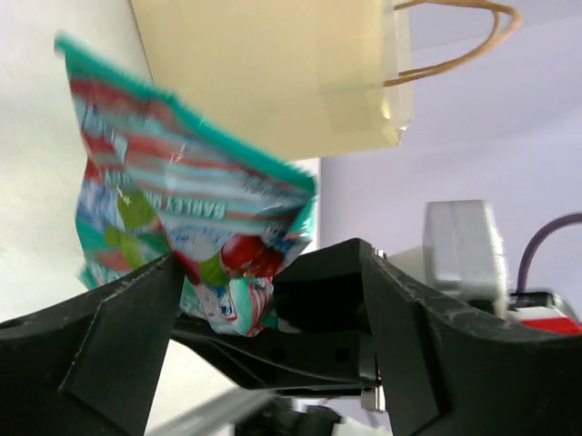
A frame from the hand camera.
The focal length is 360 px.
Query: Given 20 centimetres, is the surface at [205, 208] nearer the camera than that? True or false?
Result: True
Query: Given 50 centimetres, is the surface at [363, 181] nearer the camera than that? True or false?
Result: False
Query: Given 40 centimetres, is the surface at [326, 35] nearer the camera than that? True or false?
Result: True
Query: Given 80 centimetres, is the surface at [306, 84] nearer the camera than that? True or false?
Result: True
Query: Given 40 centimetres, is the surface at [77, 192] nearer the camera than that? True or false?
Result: True
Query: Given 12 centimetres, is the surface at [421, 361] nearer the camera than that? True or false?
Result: True
